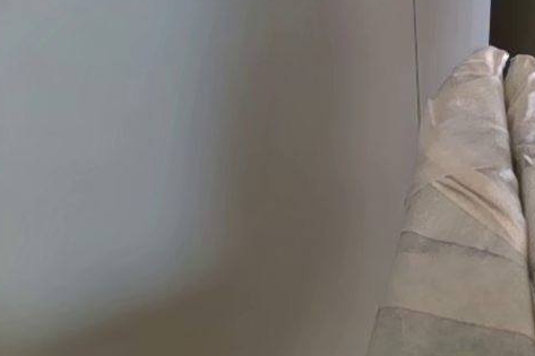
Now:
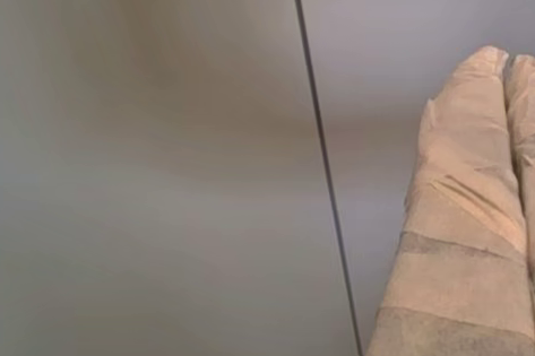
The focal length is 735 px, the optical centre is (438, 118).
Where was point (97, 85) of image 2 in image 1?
out of view
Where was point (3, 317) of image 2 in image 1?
out of view
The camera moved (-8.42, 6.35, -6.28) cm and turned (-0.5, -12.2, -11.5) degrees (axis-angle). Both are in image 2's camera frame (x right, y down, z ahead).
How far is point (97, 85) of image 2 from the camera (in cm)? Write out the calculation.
Same point in image 1: out of view, so can't triangulate
Depth by eye ≈ 55.0 cm
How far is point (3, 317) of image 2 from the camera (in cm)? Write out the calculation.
Same point in image 1: out of view, so can't triangulate
Depth by eye ≈ 74.4 cm
